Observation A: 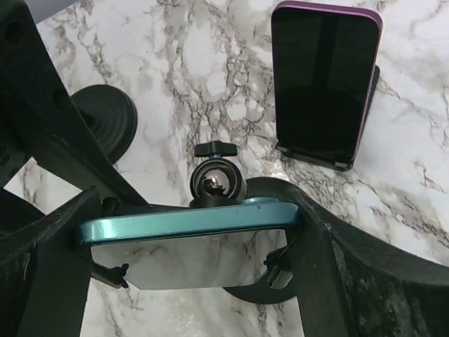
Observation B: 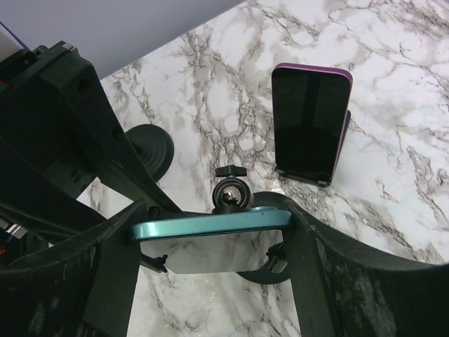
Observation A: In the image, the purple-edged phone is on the right.
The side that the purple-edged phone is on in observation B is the right.
